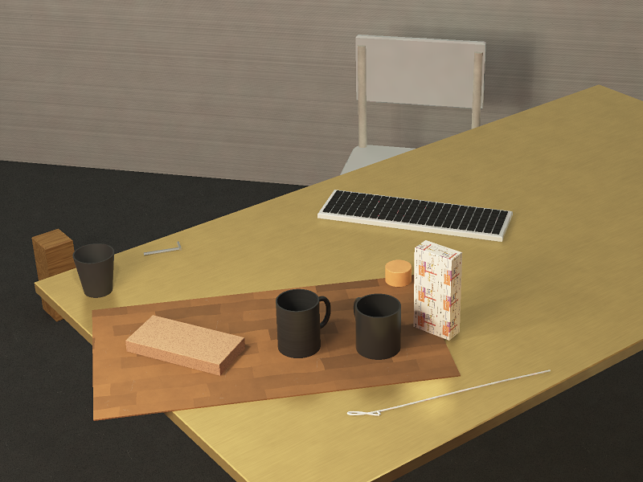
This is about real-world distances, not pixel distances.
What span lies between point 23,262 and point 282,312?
2361mm

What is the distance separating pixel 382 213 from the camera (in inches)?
112.06

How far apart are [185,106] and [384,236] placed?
2289mm

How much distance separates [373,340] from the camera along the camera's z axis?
91.75 inches

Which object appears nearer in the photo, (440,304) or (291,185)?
(440,304)

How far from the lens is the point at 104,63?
4893mm

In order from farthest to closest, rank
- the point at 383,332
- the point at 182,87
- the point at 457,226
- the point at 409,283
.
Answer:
the point at 182,87 > the point at 457,226 > the point at 409,283 > the point at 383,332

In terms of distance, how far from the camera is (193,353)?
2.340m

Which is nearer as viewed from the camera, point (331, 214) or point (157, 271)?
point (157, 271)

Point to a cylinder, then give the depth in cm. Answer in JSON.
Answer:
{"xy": [398, 273], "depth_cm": 256.7}

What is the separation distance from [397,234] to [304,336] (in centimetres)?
53.1

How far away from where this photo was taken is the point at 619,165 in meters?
3.073

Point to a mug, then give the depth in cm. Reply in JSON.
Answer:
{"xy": [300, 322], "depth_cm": 232.3}

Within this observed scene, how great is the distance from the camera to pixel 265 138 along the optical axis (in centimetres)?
488.7

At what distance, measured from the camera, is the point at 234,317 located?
2495 mm

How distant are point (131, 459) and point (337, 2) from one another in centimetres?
194.6

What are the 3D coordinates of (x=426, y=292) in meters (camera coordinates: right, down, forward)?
(0.204, 0.099, 2.387)

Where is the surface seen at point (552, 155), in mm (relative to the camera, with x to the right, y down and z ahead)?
(590, -219, 3136)

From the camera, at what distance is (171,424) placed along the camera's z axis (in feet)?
11.792
